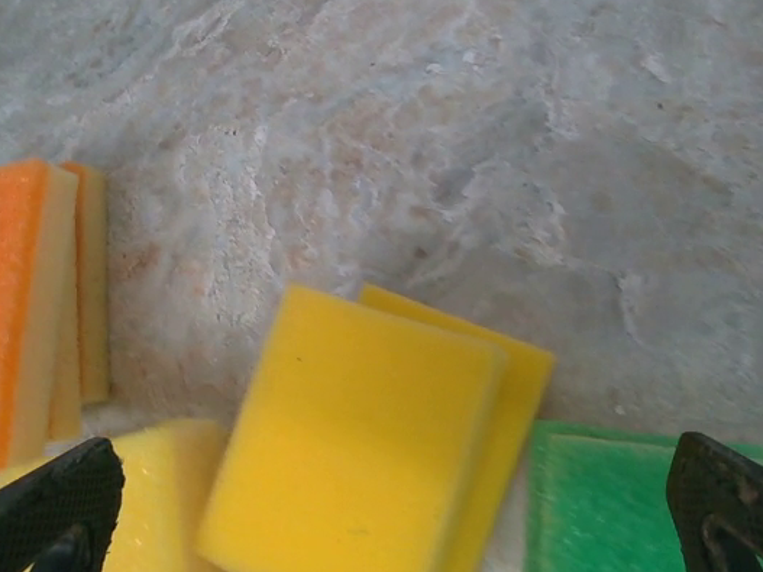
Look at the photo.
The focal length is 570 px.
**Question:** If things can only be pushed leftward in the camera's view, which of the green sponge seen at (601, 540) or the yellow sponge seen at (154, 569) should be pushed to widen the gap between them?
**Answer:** The yellow sponge

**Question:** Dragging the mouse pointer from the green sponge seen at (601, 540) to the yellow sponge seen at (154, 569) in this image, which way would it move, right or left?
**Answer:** Left

